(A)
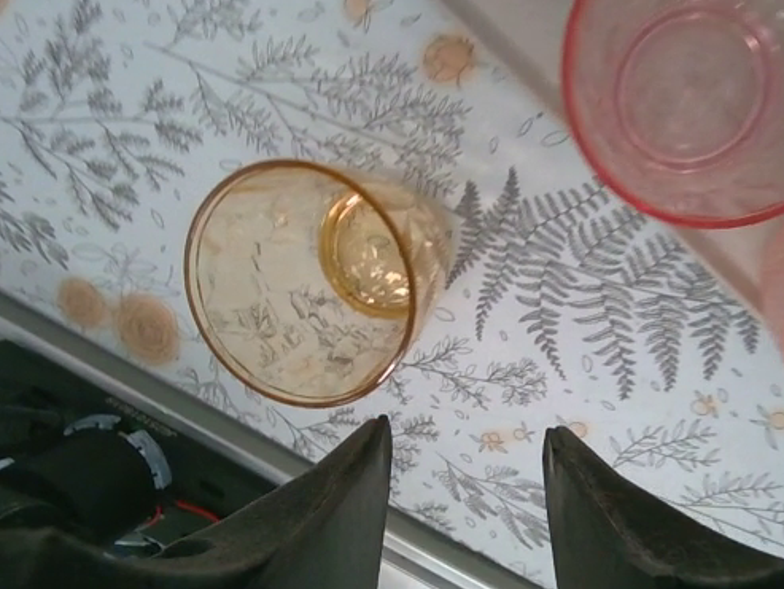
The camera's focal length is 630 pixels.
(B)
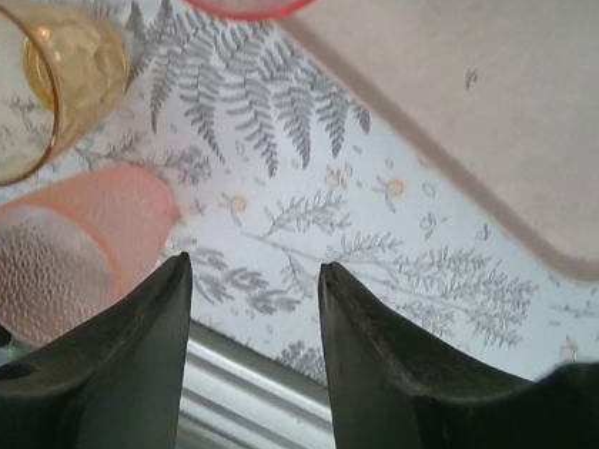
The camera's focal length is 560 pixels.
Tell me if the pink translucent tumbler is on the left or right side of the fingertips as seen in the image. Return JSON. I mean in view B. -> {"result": "left"}
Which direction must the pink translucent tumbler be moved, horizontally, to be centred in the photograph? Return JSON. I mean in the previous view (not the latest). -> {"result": "left"}
